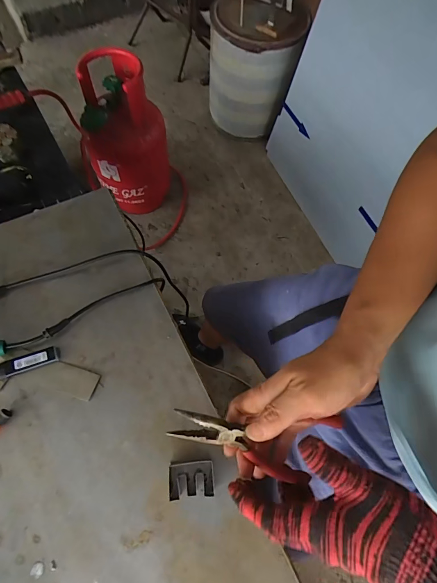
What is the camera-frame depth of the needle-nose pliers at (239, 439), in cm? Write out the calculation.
Edge pixels: (178, 430), (307, 483)
Real size across the line of sight ≈ 13.2 cm
Size in the image = √((307 - 178)² + (483 - 430)²) = 139 px
Focal length ≈ 330 px
Distance = focal length · real size / size in the image = 330 · 13.2 / 139 = 31.3 cm
